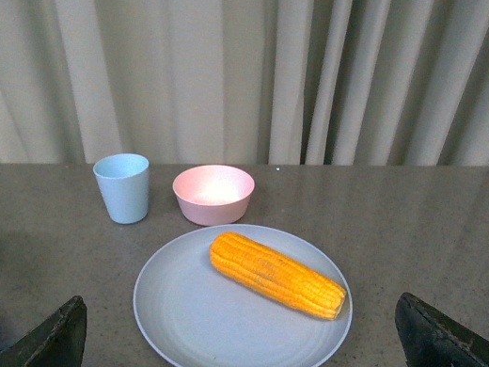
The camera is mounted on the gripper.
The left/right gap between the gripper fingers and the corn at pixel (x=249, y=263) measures 3.5cm right.
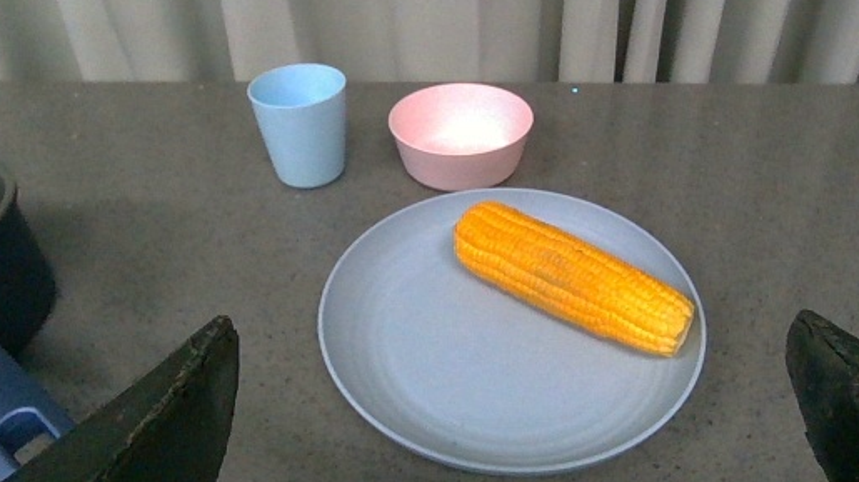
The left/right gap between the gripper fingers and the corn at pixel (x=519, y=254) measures 3.0cm right.
